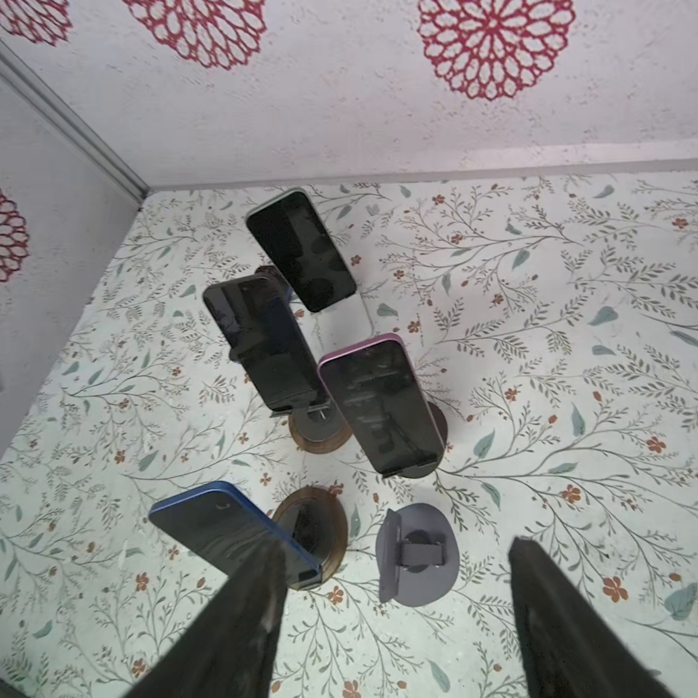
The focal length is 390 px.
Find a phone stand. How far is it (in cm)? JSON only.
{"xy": [310, 517], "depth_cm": 41.9}
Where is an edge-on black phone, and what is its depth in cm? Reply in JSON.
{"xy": [248, 306], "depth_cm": 34.5}
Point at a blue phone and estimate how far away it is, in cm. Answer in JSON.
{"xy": [210, 517], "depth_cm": 29.4}
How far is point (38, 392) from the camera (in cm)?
69.8
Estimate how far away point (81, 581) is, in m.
0.476
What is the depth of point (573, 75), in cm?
46.2
